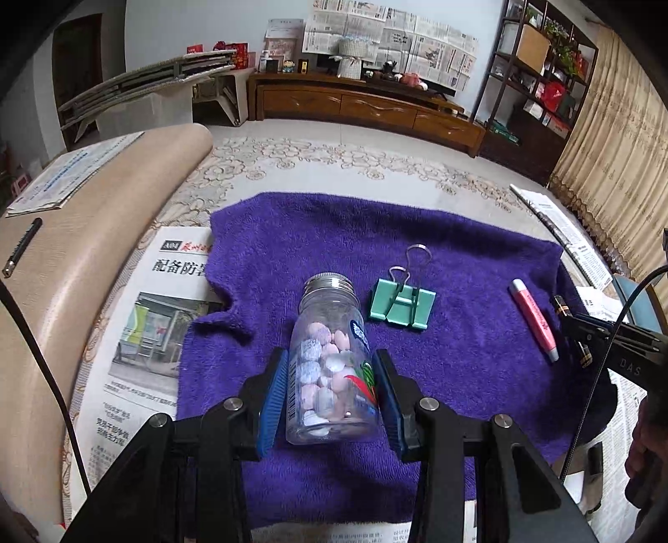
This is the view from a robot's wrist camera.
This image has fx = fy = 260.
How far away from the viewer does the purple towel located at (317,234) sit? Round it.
That's 8 inches.
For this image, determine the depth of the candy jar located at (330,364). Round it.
I'd say 4 inches.
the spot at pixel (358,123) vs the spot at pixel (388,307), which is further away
The spot at pixel (358,123).
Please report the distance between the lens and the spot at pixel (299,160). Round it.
Somewhere near 12 inches.
